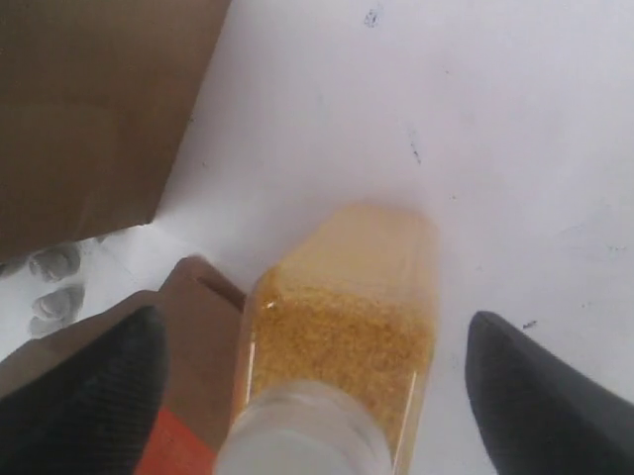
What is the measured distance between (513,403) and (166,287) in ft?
0.708

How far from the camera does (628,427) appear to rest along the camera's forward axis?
0.072 meters

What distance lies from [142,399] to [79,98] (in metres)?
0.121

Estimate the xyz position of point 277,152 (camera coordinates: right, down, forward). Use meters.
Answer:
(-0.020, -0.034, 0.259)

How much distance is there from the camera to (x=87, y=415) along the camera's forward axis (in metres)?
0.082

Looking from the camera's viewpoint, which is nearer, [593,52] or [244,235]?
[593,52]

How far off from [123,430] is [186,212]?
0.620 feet

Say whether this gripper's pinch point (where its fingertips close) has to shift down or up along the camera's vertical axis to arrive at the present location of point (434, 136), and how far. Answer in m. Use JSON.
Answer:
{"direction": "up", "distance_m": 0.071}

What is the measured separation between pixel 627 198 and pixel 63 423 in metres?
0.235

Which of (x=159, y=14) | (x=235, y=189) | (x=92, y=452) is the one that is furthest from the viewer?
(x=235, y=189)

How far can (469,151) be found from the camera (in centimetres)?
23.6

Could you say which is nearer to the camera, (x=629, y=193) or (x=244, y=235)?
(x=629, y=193)

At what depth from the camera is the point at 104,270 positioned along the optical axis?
29.7 cm

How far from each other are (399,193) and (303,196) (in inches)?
1.99

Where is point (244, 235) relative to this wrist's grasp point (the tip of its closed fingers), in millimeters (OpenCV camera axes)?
(-39, -21, 151)

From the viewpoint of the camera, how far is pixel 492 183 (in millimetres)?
235

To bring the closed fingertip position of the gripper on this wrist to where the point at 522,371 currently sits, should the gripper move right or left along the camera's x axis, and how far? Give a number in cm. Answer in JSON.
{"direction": "right", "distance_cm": 3.9}

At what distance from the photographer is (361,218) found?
0.233m

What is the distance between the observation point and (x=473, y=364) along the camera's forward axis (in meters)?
0.115

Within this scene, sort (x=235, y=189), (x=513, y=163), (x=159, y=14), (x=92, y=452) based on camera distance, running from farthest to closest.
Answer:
1. (x=235, y=189)
2. (x=513, y=163)
3. (x=159, y=14)
4. (x=92, y=452)

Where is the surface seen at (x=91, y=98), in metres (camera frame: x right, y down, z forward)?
(-0.085, -0.044, 0.186)

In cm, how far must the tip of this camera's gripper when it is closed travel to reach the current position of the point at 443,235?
14.2

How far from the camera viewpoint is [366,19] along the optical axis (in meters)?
0.238

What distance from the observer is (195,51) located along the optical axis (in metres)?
0.242

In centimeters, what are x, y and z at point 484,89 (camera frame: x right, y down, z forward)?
(7.9, -5.9, 23.0)

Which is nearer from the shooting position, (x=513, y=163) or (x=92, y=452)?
(x=92, y=452)

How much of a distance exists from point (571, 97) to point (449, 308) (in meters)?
0.114
